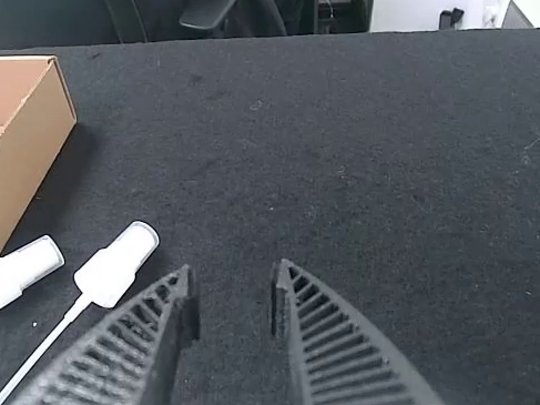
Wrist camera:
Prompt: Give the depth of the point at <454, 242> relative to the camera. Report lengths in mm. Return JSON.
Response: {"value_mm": 253}

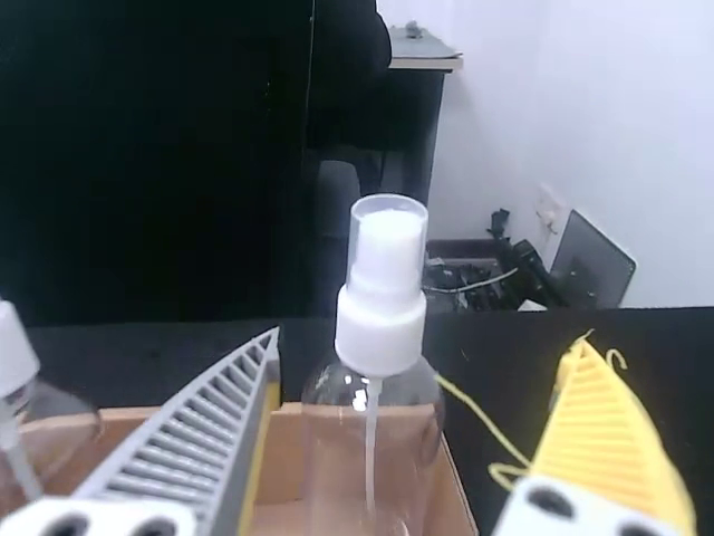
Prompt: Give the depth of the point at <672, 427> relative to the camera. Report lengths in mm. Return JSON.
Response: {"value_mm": 255}

